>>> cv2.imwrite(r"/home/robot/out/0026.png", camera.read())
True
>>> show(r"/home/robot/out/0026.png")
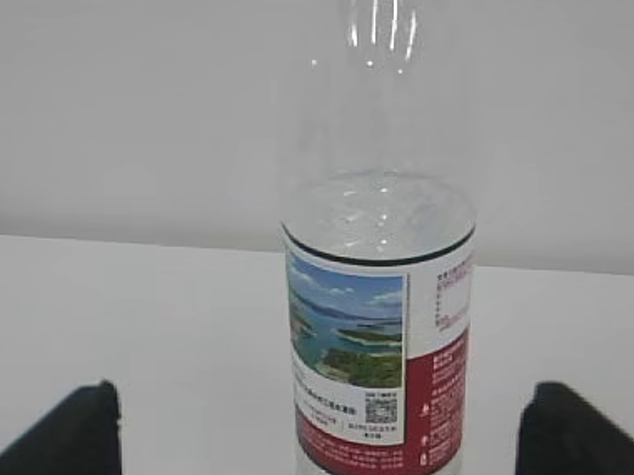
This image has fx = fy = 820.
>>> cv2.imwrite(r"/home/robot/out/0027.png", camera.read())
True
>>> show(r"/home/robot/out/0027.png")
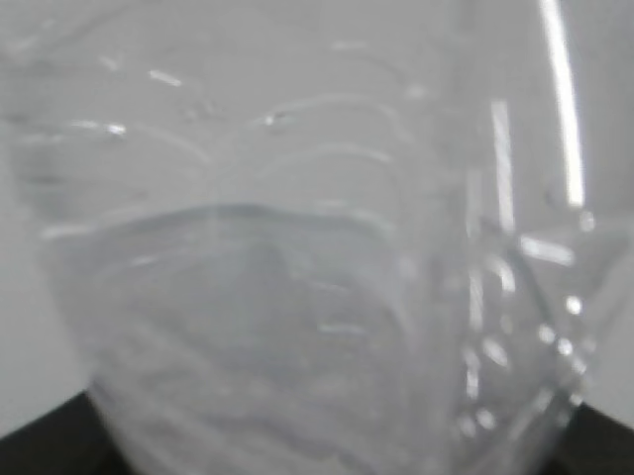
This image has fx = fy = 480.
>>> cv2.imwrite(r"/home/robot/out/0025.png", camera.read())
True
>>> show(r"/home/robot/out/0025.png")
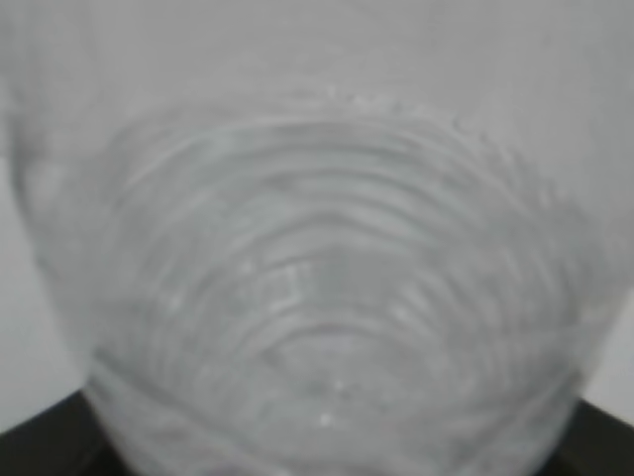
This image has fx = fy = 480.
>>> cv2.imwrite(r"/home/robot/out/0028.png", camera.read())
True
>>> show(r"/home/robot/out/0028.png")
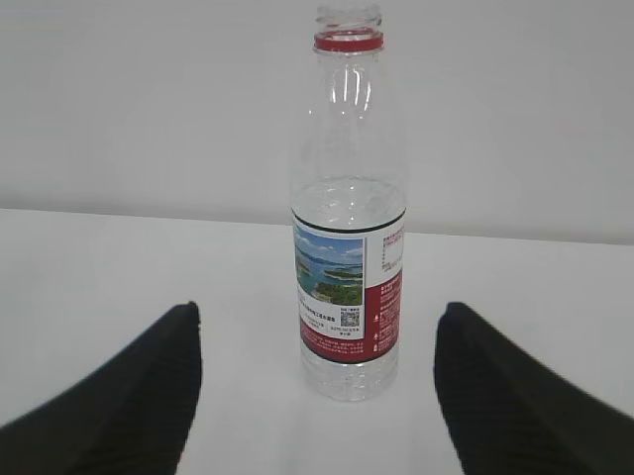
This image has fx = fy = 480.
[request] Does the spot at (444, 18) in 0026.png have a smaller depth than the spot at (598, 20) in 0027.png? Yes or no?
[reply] no
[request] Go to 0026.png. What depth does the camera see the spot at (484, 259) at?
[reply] 497 mm
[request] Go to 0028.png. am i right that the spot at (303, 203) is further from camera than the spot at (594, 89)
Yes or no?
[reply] no
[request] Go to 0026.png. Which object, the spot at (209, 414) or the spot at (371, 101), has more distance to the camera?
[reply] the spot at (209, 414)
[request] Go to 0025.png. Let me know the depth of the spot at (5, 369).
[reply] 310 mm
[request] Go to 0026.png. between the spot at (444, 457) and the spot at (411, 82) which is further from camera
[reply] the spot at (444, 457)
